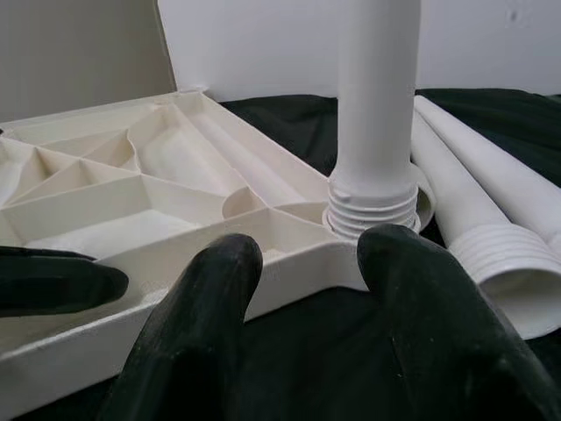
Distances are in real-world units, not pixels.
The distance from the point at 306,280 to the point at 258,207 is 2.6 inches.
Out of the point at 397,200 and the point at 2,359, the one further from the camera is the point at 397,200.
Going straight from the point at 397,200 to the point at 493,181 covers 4.4 inches.
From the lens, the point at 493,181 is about 9.4 inches away.
